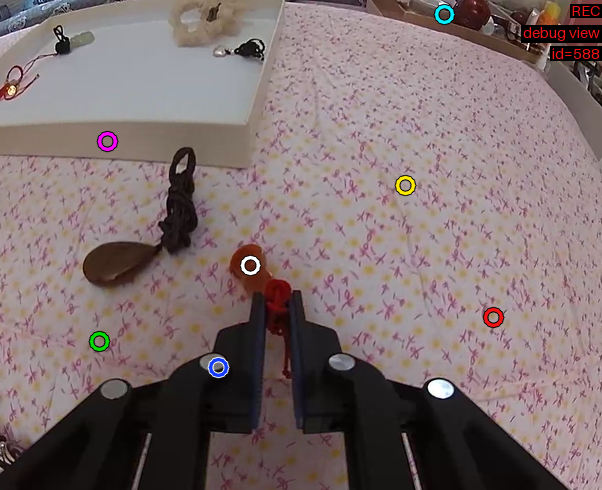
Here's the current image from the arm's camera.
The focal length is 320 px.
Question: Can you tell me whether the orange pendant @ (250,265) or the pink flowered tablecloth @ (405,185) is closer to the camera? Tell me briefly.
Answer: The orange pendant, I think.

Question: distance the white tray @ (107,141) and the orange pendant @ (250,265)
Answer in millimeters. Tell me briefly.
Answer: My estimate is 120 millimetres.

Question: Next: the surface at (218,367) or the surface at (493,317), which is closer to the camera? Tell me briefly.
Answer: Should be the surface at (218,367).

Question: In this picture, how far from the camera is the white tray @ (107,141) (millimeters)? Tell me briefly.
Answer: I'd say 161 millimetres.

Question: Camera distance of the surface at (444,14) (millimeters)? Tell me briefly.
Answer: Close to 407 millimetres.

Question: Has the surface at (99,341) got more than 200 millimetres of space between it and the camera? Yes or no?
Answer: no

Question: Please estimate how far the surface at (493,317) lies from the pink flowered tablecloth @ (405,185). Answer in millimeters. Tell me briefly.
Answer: 93 millimetres or so.

